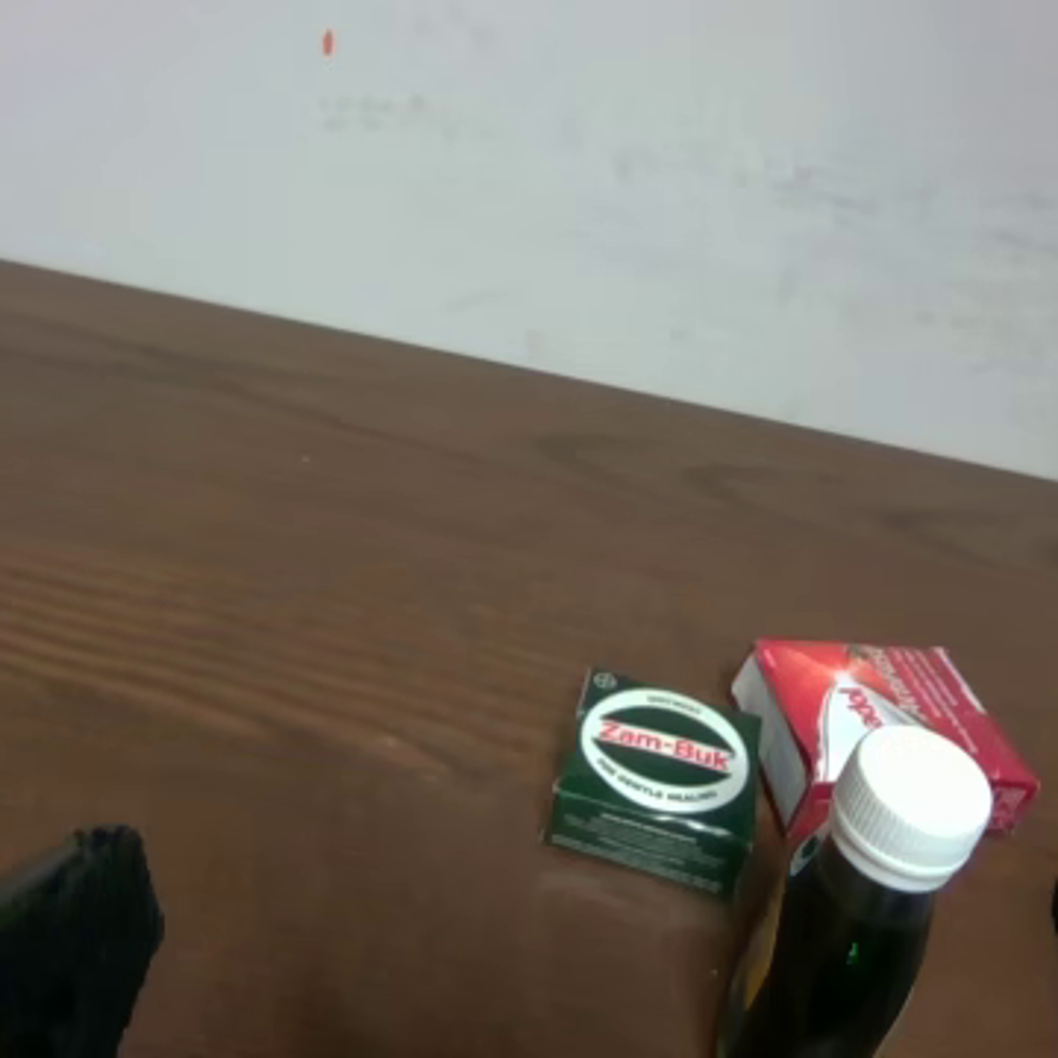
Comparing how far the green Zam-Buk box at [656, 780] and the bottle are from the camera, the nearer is the bottle.
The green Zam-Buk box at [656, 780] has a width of 2.4 inches.
